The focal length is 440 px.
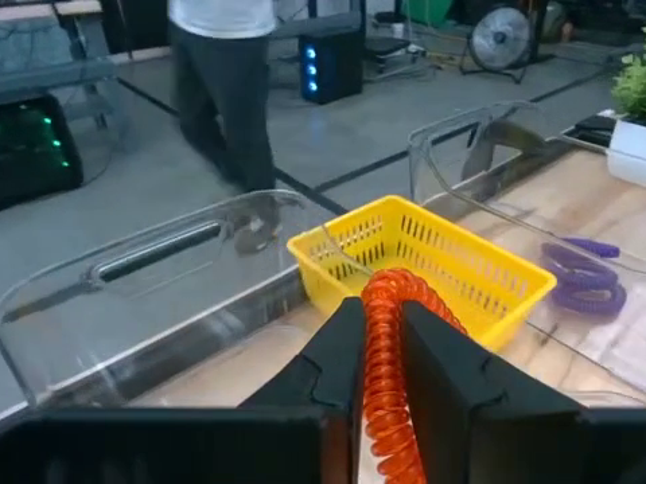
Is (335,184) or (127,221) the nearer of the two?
(127,221)

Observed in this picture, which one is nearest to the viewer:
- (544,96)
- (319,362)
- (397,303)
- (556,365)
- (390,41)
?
(319,362)

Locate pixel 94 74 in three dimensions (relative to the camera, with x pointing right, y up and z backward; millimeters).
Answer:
(-1445, 1064, -2832)

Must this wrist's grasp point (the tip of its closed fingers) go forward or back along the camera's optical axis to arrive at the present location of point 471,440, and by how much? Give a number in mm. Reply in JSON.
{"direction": "back", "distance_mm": 49}

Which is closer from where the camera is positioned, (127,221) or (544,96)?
(127,221)

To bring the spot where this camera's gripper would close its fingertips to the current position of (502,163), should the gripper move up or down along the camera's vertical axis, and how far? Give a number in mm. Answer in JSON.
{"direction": "up", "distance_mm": 118}

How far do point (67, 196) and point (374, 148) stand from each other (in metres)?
1.727

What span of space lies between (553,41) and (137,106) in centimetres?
415.5

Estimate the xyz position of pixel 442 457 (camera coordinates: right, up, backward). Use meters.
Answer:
(0.020, -0.037, -0.073)

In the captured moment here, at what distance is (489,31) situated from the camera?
3.583 metres

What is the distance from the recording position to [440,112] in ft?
10.549

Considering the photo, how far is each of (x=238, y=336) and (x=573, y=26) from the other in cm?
516.0

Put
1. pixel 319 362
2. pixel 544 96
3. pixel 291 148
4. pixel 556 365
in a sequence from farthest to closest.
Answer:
pixel 544 96 → pixel 291 148 → pixel 556 365 → pixel 319 362

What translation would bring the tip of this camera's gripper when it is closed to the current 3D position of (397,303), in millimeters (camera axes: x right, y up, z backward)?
(4, 4, -6)

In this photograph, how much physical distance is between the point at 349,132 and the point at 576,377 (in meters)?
2.814

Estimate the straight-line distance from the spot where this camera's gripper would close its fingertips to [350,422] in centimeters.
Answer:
5.3

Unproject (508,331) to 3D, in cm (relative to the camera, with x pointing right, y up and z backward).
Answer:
(11.8, -5.7, -27.1)

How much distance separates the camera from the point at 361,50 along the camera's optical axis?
3661 millimetres

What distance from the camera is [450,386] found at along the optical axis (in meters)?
0.067

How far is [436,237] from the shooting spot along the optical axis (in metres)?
0.356

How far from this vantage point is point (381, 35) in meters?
4.421

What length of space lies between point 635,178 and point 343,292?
42.9 centimetres

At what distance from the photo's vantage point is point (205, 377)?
304 mm

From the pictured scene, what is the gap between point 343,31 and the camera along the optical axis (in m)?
3.530

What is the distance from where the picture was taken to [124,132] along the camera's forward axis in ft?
10.095

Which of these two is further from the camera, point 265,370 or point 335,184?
point 335,184

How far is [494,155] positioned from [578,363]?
0.324 metres
